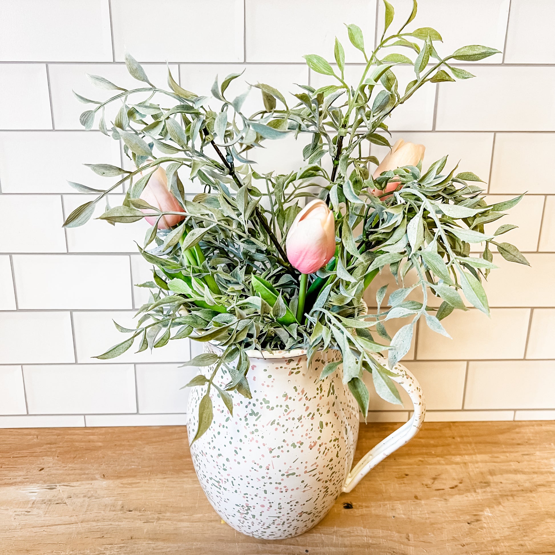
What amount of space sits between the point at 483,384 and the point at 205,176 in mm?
571

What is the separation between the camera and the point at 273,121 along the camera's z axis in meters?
0.39

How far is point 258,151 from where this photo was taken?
0.68m

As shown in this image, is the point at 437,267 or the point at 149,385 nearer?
the point at 437,267

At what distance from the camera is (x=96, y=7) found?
624mm

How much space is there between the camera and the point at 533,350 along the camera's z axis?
787mm

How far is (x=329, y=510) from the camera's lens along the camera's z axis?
63 cm

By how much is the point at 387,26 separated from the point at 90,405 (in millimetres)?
683

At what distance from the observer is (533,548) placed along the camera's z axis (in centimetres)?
59

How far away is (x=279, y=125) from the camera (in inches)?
15.6

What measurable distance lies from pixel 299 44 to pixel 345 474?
0.53 metres

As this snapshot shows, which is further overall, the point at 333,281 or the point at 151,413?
the point at 151,413

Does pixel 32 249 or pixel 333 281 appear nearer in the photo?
pixel 333 281

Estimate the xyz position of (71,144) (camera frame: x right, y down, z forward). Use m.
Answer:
(-0.28, -0.18, 0.67)

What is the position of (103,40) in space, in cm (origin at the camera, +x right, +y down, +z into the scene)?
(-22, -30, 63)

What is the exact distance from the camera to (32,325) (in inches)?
29.7

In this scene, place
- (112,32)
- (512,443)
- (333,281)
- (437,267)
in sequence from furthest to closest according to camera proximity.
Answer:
(512,443) → (112,32) → (333,281) → (437,267)

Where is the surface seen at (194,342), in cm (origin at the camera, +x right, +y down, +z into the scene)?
(-13, 10, 77)

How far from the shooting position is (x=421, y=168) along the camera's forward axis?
0.63m

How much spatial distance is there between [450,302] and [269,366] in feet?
0.61

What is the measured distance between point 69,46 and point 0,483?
594 millimetres

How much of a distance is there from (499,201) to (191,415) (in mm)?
516

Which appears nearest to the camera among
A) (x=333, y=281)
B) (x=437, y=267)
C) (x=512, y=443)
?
(x=437, y=267)
